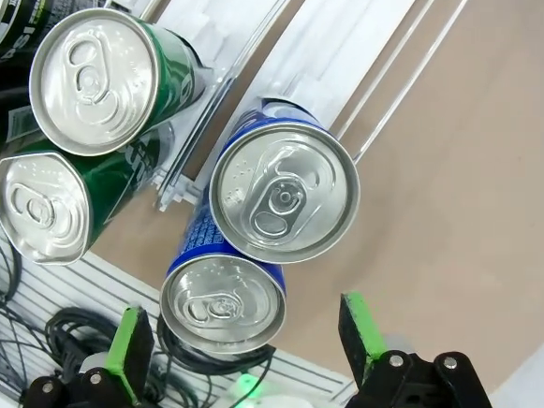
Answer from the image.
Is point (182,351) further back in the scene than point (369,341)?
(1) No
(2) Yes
(2)

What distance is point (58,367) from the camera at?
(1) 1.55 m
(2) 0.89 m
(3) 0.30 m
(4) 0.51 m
(4)

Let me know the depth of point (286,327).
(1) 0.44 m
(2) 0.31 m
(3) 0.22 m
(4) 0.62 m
(2)

